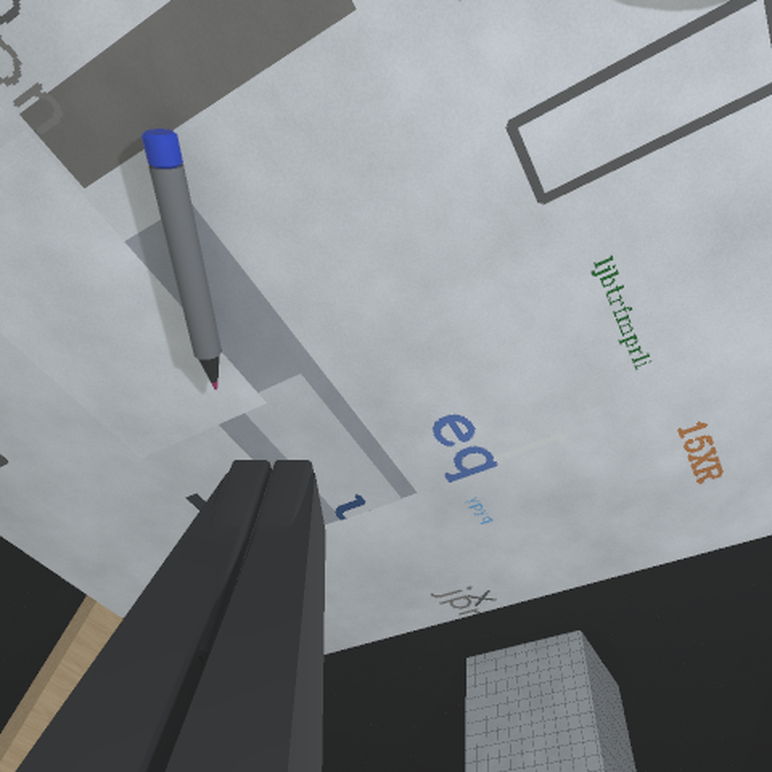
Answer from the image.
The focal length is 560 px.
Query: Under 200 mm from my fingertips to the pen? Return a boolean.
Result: true
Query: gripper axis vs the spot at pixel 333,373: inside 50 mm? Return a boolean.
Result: false
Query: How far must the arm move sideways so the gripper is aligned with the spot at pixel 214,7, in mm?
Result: left: 37 mm
